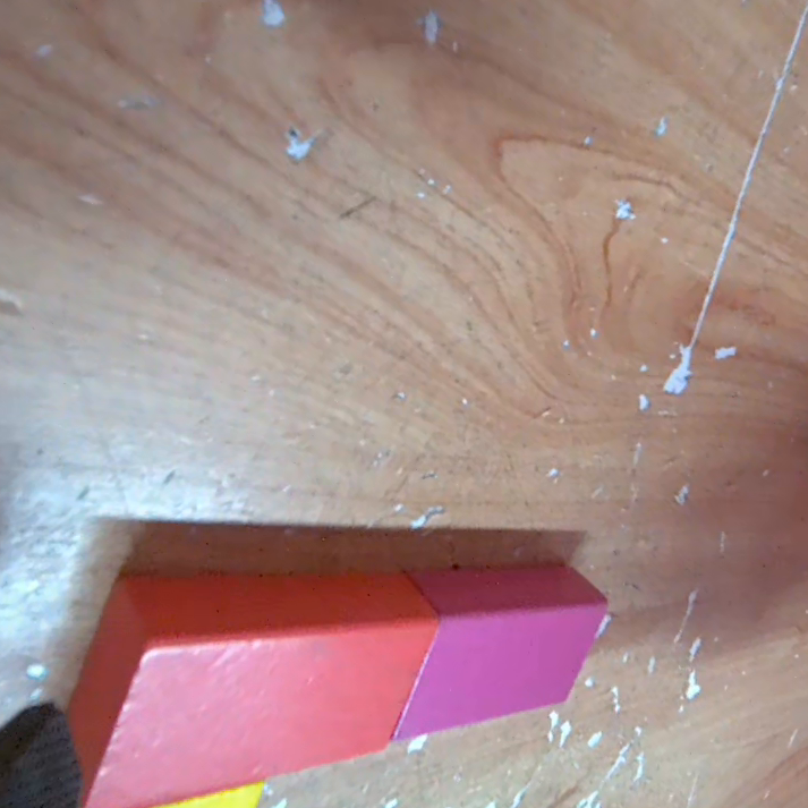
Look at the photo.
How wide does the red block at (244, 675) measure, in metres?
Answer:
It measures about 0.034 metres.
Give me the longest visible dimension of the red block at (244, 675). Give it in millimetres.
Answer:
It's about 61 millimetres long.
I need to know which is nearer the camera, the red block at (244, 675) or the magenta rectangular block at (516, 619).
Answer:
The red block.
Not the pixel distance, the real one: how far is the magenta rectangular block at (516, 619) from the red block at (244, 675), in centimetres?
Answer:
Just about 6.5 centimetres.
